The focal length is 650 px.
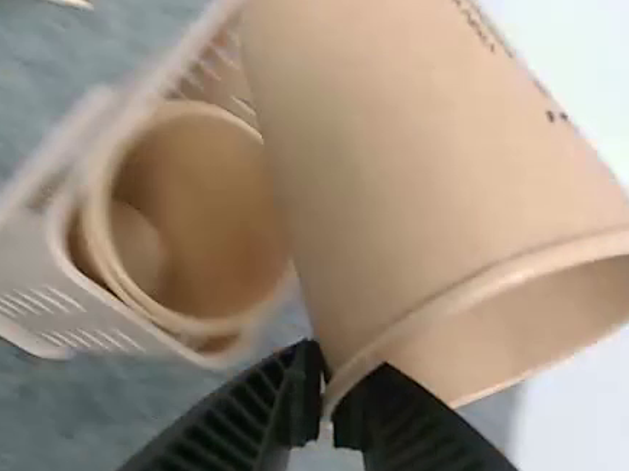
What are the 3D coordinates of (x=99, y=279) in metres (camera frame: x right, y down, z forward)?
(-0.062, 0.013, 0.197)

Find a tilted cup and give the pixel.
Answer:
(438,184)

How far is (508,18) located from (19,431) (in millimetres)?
416

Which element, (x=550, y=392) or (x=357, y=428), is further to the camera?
(x=550, y=392)

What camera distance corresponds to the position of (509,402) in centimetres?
54.2

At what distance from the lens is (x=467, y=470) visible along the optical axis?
0.307 ft

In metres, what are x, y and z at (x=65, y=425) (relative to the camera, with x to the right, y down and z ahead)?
(-0.121, 0.093, 0.332)

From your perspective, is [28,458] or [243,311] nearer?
[243,311]

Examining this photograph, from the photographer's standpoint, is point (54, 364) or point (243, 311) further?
point (54, 364)

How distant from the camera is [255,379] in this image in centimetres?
11.9

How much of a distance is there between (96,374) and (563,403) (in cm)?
36.8

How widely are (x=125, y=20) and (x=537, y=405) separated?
1.395 ft

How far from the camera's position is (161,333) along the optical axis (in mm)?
201

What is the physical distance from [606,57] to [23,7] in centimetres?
38.9

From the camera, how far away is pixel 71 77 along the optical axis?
0.361 metres

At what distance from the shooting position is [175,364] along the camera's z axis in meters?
0.369

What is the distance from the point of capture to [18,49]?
34.7 centimetres

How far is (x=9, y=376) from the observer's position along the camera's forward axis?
32.1 cm
